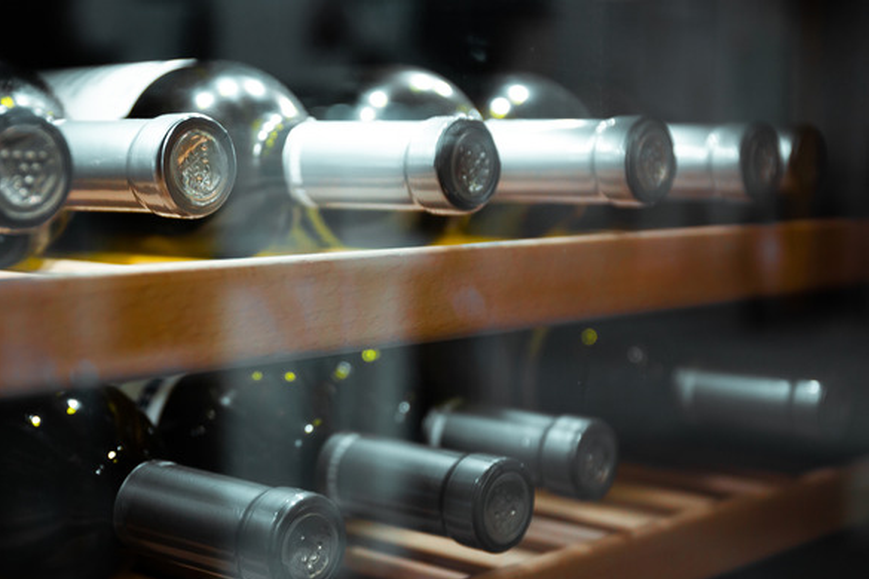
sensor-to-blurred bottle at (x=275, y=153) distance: 54.7 cm
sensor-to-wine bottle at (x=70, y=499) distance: 55.8 cm
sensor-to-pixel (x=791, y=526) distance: 72.3 cm
